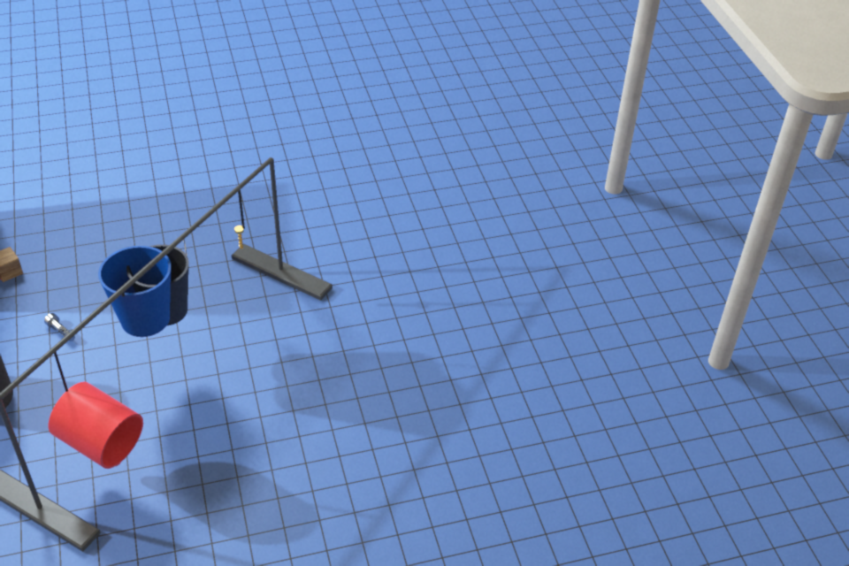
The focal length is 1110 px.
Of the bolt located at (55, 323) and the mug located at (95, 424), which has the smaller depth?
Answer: the mug
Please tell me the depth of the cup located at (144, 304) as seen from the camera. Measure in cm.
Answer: ~132 centimeters
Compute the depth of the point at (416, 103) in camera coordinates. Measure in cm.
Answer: ~193 centimeters
